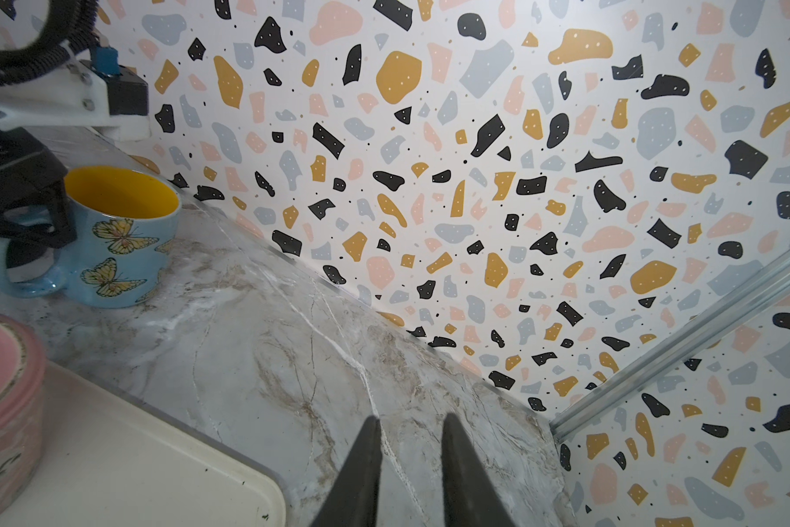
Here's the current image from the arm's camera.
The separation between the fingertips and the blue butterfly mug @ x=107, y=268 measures 34.0 cm.
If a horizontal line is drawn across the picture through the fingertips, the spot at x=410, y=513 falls below it.
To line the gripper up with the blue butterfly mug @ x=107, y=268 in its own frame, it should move 28.1 cm to the left and 4.3 cm down.
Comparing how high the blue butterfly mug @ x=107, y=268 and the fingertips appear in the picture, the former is higher.
